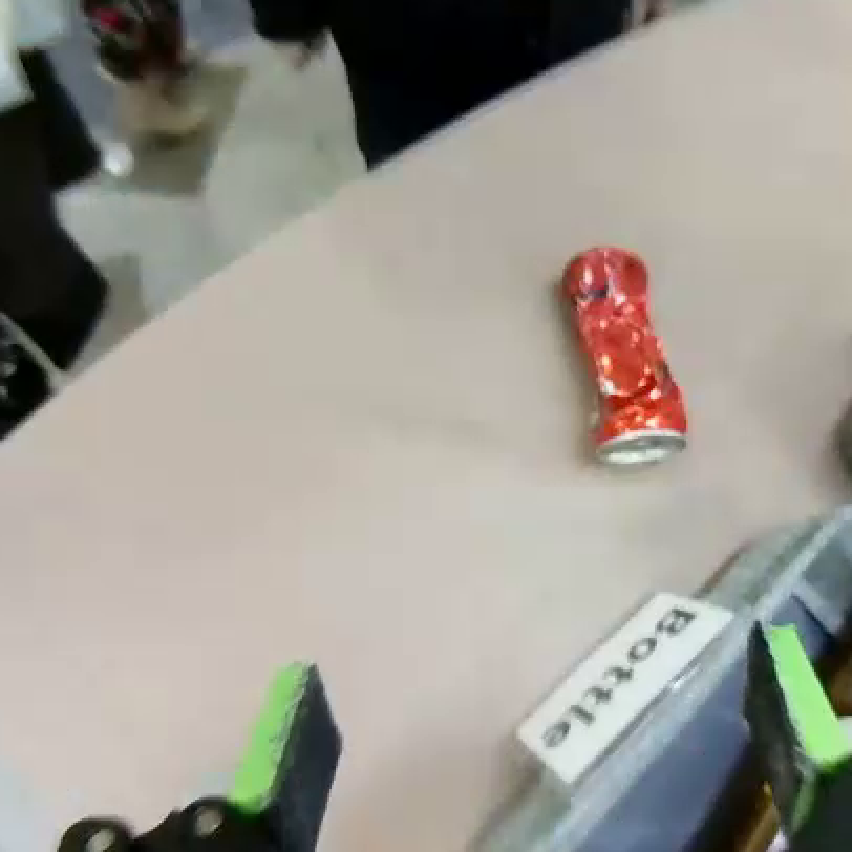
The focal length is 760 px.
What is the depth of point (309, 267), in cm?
44.8
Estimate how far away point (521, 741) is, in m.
0.38
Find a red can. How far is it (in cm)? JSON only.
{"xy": [641, 410], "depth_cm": 40.2}
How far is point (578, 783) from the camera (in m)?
0.31
